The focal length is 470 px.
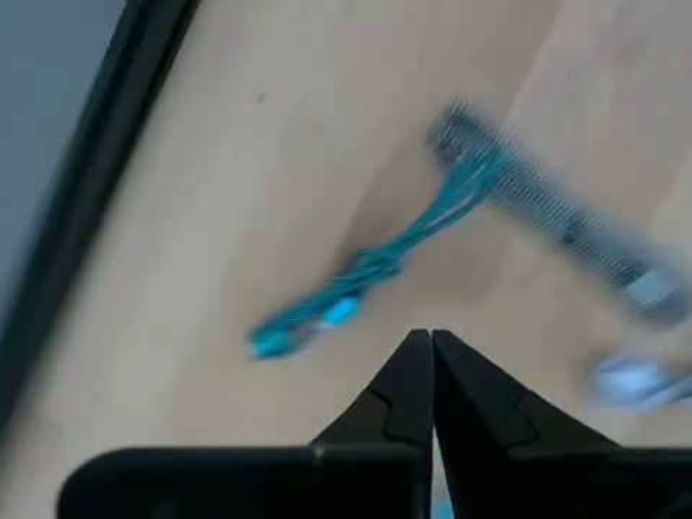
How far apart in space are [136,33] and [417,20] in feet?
0.421

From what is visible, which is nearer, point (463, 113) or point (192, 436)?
point (463, 113)

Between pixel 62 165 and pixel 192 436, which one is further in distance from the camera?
pixel 192 436

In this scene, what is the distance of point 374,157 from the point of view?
0.763 ft

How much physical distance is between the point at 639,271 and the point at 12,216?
12.44 inches

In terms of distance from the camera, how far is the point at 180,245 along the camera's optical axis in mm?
243

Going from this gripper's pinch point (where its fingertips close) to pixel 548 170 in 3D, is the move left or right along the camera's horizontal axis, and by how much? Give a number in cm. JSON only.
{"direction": "right", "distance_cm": 8.4}

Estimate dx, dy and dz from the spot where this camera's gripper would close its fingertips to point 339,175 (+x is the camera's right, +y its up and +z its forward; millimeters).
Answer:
(-22, 62, 126)

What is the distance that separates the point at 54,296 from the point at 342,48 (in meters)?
0.189

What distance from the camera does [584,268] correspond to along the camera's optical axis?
9.32 inches

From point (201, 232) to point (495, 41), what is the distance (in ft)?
0.568

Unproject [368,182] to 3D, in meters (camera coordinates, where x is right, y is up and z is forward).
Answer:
(0.012, 0.039, 0.235)

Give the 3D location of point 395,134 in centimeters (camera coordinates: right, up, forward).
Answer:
(2.5, 6.2, 23.1)

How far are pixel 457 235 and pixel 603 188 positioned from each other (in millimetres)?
79

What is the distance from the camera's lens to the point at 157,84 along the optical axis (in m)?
0.230

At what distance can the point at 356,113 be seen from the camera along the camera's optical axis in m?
0.230

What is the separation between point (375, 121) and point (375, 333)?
0.108 meters

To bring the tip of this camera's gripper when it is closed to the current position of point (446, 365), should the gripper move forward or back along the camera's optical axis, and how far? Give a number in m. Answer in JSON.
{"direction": "back", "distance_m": 0.024}

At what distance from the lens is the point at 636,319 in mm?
239

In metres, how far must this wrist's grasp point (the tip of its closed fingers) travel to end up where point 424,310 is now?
0.138

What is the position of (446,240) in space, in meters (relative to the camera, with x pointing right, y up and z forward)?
(0.052, 0.010, 0.238)

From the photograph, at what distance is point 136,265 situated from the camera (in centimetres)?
24.5

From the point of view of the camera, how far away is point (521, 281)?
9.42 inches

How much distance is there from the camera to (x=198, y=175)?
23.7cm
